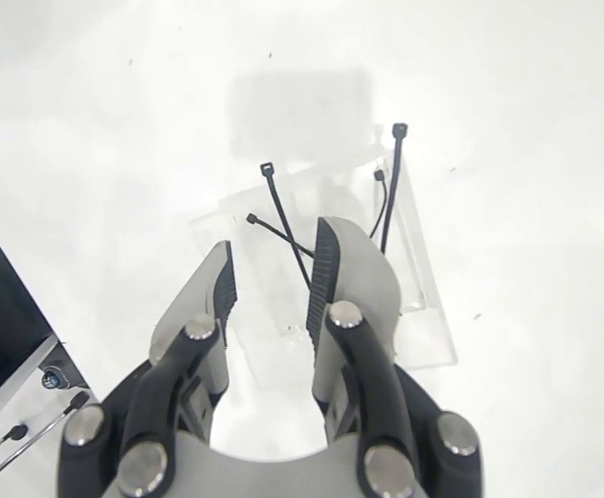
The distance between the camera and pixel (427, 138) comes out to 0.153 m.
Pixel (339, 260) and pixel (427, 138) are 0.086 m apart.
distance from pixel (129, 225) to pixel (292, 465) is roughly 0.173 m
Comparing pixel (129, 225) with pixel (181, 93), the object at greater depth is pixel (129, 225).
From the viewpoint of this photo, pixel (339, 260) is 0.104 m away.
Pixel (367, 149) has a depth from the camera of 0.157 m.
From pixel (181, 93) to pixel (367, 149) it is 0.099 m.
From where the picture was taken, pixel (473, 295) is about 0.174 m away.
